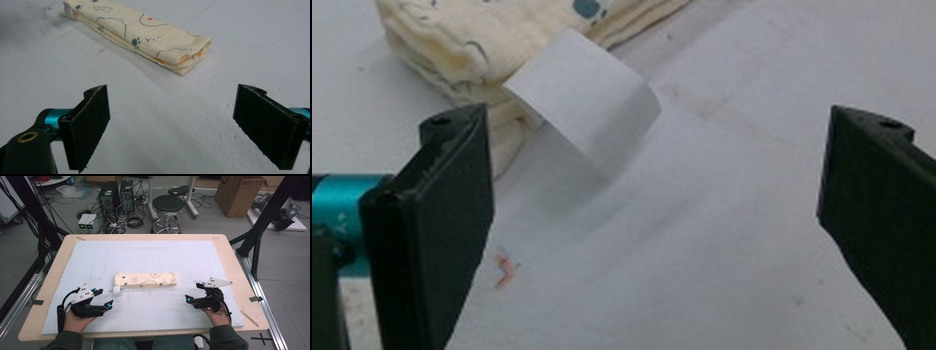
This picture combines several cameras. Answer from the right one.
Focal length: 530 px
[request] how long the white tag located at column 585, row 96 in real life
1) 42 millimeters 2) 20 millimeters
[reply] 1) 42 millimeters
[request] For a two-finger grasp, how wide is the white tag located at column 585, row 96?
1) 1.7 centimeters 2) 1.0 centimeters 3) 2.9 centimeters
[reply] 3) 2.9 centimeters
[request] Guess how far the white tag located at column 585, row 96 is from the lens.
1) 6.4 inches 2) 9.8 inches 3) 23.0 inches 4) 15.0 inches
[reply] 1) 6.4 inches
